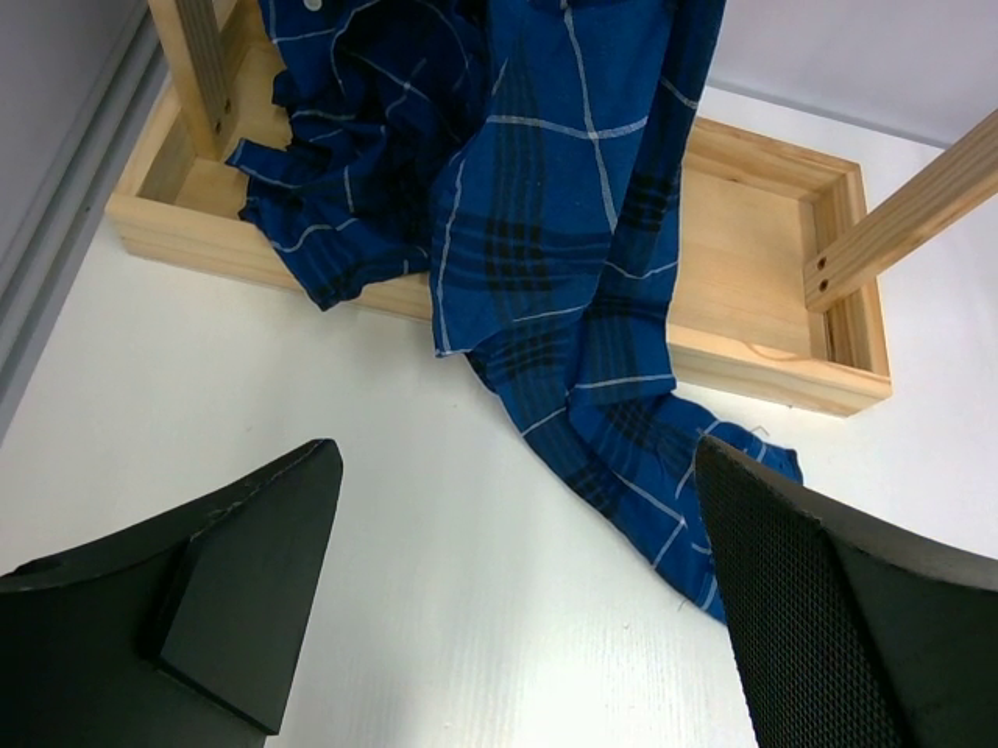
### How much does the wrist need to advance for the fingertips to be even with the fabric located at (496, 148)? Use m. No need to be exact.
0.18 m

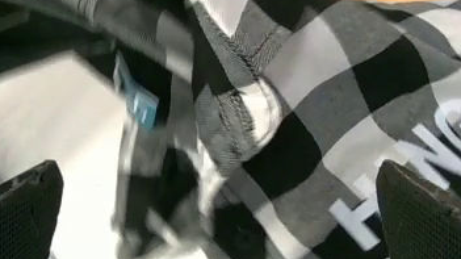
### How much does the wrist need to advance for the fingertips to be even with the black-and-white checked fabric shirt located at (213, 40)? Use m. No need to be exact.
0.04 m

